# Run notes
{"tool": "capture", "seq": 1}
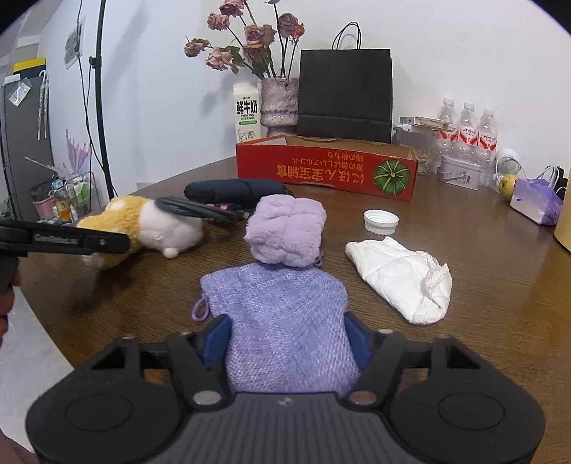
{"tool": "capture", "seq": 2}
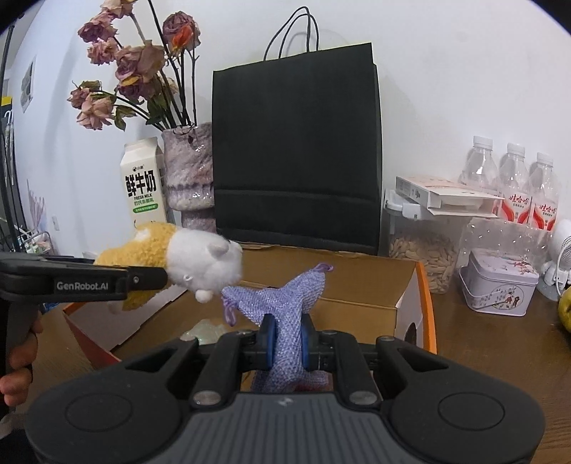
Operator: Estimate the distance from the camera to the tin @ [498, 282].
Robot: Roughly 25.4 cm from the viewpoint.
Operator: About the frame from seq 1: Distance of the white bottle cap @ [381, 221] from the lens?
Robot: Around 27.8 cm.
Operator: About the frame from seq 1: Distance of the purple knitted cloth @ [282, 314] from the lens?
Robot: Close to 14.6 cm.
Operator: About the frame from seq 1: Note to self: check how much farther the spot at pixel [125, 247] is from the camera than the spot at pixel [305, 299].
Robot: 3.6 cm.
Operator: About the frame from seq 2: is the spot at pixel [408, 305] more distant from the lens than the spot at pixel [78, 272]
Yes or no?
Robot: yes
